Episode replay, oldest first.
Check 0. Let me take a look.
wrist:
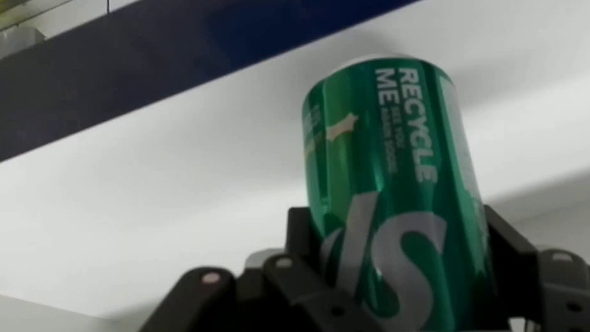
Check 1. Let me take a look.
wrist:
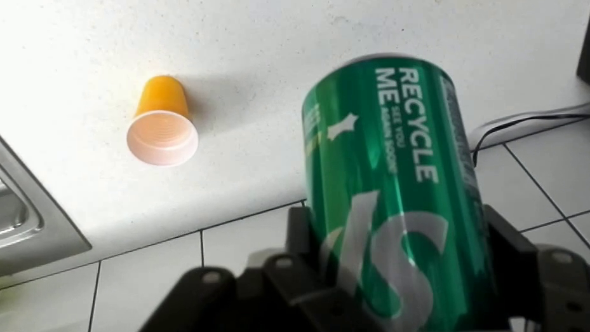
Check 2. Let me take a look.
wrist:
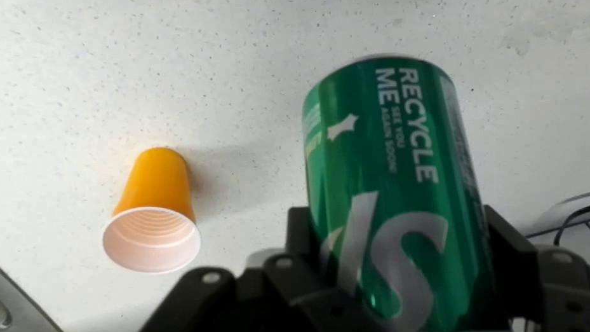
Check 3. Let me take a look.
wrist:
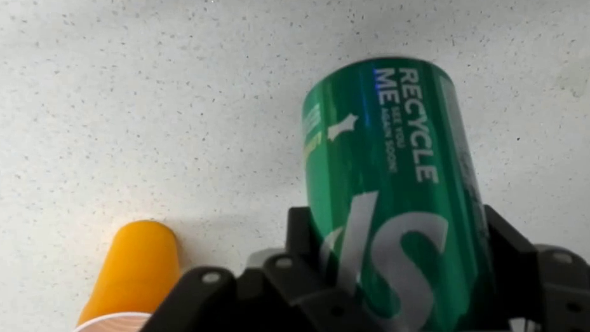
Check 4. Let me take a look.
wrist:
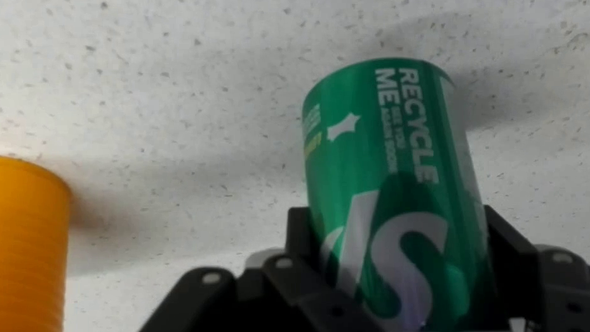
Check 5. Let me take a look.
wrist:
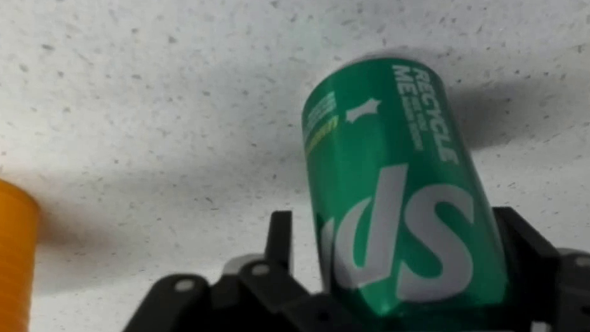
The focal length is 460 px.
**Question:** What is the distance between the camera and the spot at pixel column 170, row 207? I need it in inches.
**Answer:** About 9.0 inches

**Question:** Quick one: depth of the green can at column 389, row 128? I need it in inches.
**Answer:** About 5.6 inches

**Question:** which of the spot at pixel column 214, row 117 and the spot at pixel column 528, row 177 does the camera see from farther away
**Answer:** The spot at pixel column 528, row 177

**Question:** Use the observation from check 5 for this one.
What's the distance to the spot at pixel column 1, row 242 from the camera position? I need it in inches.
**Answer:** About 7.3 inches

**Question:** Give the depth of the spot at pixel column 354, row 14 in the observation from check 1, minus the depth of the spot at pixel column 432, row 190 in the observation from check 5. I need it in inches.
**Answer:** 21.2 inches

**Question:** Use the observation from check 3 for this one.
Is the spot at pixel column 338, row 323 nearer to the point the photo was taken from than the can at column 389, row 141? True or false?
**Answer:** True

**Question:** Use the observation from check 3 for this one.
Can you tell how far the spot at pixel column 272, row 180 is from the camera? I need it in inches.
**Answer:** About 16.6 inches

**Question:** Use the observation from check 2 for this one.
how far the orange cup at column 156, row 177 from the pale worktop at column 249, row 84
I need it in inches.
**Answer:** About 5.3 inches

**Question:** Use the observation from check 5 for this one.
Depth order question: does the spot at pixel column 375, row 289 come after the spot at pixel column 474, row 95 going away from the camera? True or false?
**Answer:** False

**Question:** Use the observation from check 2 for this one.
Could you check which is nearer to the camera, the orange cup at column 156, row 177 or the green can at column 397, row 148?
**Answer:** The green can

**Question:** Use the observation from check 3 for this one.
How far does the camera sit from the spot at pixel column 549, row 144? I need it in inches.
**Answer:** About 17.6 inches

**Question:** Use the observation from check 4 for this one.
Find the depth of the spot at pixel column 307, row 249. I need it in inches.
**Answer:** About 5.4 inches

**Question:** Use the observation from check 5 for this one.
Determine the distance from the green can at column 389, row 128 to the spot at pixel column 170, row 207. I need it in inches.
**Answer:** About 5.1 inches

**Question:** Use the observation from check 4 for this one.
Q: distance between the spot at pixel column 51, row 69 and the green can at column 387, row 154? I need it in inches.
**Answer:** About 5.2 inches

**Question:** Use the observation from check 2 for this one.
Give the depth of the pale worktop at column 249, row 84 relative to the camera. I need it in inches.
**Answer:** About 19.2 inches

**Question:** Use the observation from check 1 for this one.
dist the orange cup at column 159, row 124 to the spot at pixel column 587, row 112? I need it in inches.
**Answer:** About 30.9 inches

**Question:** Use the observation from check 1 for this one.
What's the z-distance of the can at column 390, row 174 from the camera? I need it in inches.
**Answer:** About 5.2 inches

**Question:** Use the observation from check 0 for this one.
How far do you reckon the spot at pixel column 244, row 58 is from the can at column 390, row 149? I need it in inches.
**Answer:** About 3.8 inches

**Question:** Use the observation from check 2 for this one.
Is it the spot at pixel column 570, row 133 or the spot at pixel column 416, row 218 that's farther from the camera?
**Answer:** The spot at pixel column 570, row 133

